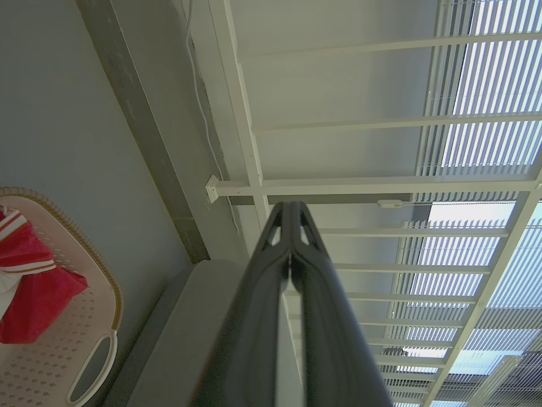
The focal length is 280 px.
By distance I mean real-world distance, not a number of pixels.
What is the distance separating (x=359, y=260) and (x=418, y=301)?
29.6 centimetres

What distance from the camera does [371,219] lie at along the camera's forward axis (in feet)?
3.75

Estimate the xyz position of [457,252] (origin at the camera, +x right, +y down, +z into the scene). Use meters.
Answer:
(0.719, 0.191, 1.032)

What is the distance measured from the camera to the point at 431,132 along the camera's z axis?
0.80 metres

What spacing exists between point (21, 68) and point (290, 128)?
568 millimetres

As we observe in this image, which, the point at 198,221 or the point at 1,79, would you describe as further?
the point at 198,221

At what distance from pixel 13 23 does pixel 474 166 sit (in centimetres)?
113.6

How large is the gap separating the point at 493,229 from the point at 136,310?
44.12 inches

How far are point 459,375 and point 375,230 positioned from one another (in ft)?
4.64

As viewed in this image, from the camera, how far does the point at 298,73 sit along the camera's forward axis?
34.97 inches

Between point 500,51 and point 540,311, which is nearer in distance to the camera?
point 500,51

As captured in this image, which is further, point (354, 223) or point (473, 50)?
point (354, 223)

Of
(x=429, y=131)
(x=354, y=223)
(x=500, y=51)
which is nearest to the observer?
(x=500, y=51)

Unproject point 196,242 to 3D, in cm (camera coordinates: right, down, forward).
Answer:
(-23.8, 12.5, 89.4)

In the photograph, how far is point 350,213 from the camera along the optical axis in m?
1.14

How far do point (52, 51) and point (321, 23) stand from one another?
680 millimetres

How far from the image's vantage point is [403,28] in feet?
2.49

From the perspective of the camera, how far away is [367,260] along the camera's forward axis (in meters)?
1.25

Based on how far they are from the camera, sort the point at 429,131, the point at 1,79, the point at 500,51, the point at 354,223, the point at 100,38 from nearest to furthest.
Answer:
the point at 1,79, the point at 100,38, the point at 500,51, the point at 429,131, the point at 354,223

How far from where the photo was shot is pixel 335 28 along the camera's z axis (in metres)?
0.79

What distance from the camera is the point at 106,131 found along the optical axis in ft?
1.95

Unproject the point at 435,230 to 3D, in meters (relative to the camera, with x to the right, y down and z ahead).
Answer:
(0.575, 0.095, 0.939)

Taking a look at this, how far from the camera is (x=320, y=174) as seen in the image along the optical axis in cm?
111.8
